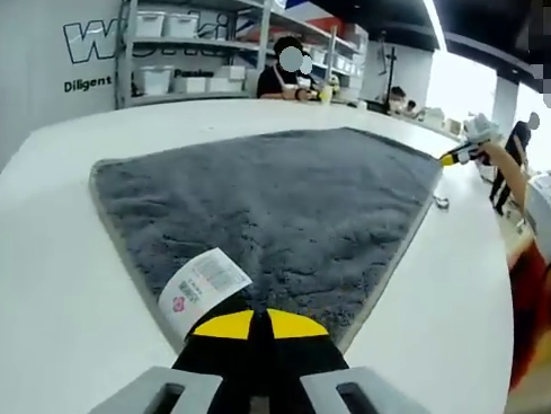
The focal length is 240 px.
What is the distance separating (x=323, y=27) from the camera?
3854 mm

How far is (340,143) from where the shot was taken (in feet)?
1.62

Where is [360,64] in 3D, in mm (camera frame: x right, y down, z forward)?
(1998, -3229, 4542)

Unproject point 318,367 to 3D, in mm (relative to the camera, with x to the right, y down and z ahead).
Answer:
(16, 56, 70)

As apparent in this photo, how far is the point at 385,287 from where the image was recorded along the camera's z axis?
15.0cm

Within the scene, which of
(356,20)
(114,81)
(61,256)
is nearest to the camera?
(61,256)

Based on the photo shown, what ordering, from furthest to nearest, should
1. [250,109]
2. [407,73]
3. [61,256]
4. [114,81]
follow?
[407,73] → [114,81] → [250,109] → [61,256]

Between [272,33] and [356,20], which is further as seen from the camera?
[356,20]

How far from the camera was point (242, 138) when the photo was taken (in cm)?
43.2

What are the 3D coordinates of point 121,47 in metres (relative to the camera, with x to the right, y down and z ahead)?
(-1.542, -1.643, 1.653)

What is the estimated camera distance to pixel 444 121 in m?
2.88

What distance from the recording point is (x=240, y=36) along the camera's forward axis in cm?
267.3

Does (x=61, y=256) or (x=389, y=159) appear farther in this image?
(x=389, y=159)

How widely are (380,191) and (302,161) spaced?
0.12 meters

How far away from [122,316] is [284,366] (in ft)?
0.32

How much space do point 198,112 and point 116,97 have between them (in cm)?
208.0

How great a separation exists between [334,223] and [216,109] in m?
0.73

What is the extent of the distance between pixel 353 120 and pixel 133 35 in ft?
5.97

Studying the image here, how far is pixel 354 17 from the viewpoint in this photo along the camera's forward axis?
389.0 cm

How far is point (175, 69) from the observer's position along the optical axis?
230.8 cm

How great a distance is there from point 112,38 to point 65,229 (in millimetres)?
2695

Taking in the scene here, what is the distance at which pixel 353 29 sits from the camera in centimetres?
413.0
